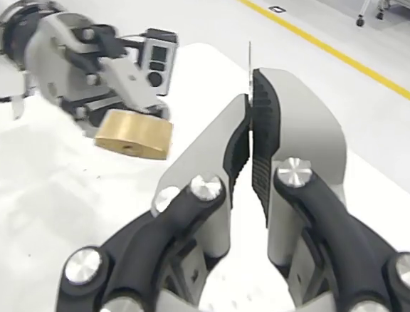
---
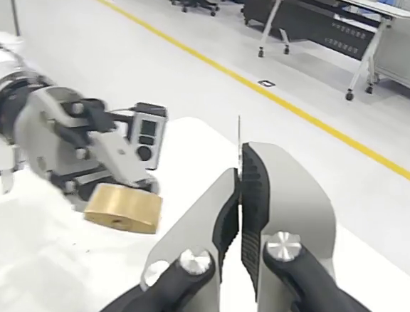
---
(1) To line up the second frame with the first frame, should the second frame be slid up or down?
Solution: Up
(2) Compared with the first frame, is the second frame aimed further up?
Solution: Yes
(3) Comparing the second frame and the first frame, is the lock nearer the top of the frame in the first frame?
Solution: Yes
